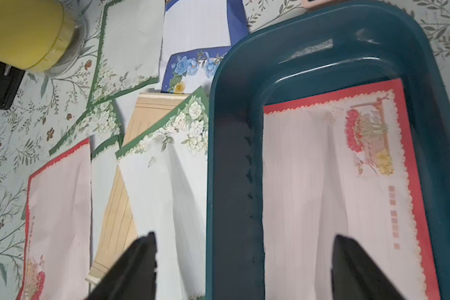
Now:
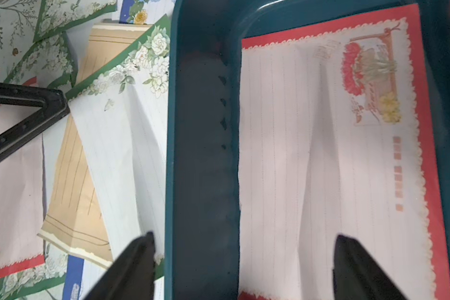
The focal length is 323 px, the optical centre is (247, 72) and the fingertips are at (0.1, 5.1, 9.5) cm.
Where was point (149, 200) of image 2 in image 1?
[186, 244]
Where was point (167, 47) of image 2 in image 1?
[202, 113]
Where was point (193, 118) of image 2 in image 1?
[226, 171]
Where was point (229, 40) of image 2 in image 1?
[253, 107]
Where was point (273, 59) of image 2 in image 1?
[290, 122]
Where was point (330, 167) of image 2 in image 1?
[339, 213]
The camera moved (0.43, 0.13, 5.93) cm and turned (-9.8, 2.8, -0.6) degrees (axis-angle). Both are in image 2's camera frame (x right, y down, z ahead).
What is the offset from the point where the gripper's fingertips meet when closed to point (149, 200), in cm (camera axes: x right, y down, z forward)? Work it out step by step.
Match in image 1: (186, 244)
Lens distortion: small
Without the rotation = (186, 244) rotated by (9.8, -2.8, 0.6) degrees = (173, 179)
Shift in x = 173 - 149 = 24 px
Pixels from centre = 173 - 247 = -74 px
Depth = (focal length * move right - pixels from centre * move ahead) / shift = (323 * 0.43 - (-74) * 5.93) / 24 = (138.89 - (-438.82)) / 24 = 577.71 / 24 = 24.1 cm
Right of the camera ≈ -7.3 cm
Down from the camera ≈ 8.9 cm
Offset = (right, down, depth) - fingertips = (-7.3, 8.9, 24.1) - (0.1, 5.1, 9.5) = (-7.4, 3.8, 14.6) cm
Between the fingers? no
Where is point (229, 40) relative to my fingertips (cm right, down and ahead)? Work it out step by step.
Match in image 1: (253, 107)
Lens distortion: small, but non-square pixels can throw off triangulation
Depth ≈ 24.7 cm
Right of the camera ≈ -1.3 cm
Down from the camera ≈ -2.2 cm
Offset = (right, down, depth) - fingertips = (-1.3, -2.2, 24.7) - (0.1, 5.1, 9.5) = (-1.4, -7.3, 15.2) cm
Between the fingers? no
